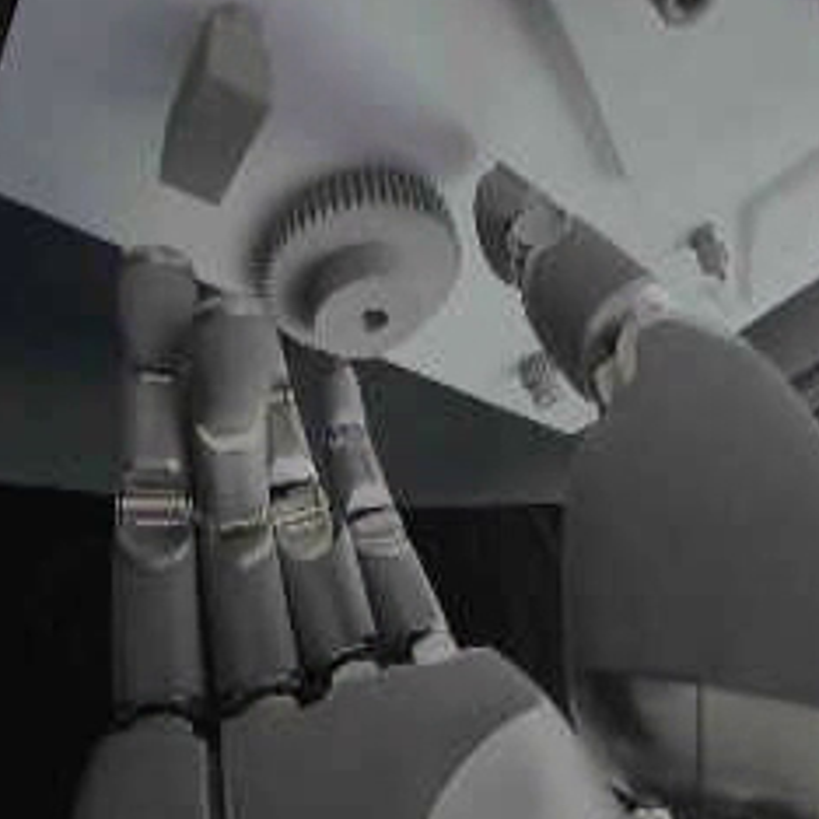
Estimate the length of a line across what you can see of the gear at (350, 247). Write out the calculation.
True size ≈ 5.2 cm
Opposite edges: (294, 191), (426, 322)
Size in pixels = √((426 - 294)² + (322 - 191)²) = 186 px
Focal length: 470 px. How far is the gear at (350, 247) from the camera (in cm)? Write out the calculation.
Distance from the camera = focal length · true size / size in pixels = 470 · 5.2 / 186 = 13.1 cm
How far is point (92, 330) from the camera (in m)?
0.13
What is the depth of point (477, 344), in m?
0.22
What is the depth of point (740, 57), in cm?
10.6
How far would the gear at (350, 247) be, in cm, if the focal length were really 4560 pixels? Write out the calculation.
Distance from the camera = focal length · true size / size in pixels = 4560 · 5.2 / 186 = 127.5 cm
